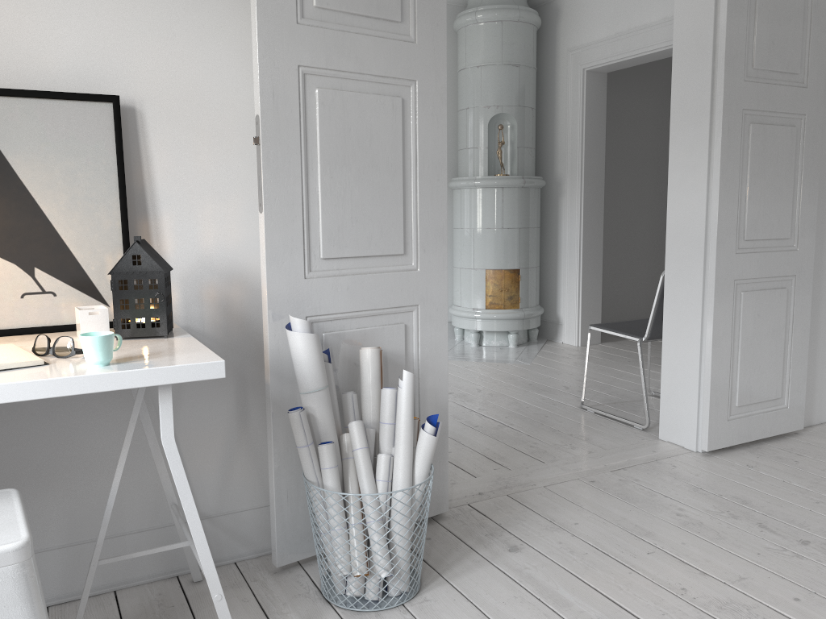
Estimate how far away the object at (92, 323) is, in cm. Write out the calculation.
Endpoints: (75, 320), (109, 320)
Real size ≈ 8.3 cm
Size in the image = 109 - 75 = 34 px
Focal length ≈ 720 px
Distance from the camera = focal length · real size / size in the image = 720 · 8.3 / 34 = 175.8 cm
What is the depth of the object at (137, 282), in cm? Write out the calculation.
Endpoints: (139, 238), (143, 337)
Real size ≈ 24.5 cm
Size in the image = √((143 - 139)² + (337 - 238)²) = 99 px
Distance from the camera = focal length · real size / size in the image = 720 · 24.5 / 99 = 178.2 cm
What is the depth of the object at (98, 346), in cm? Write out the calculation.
Endpoints: (80, 340), (122, 340)
Real size ≈ 8.5 cm
Size in the image = 122 - 80 = 42 px
Distance from the camera = focal length · real size / size in the image = 720 · 8.5 / 42 = 145.7 cm
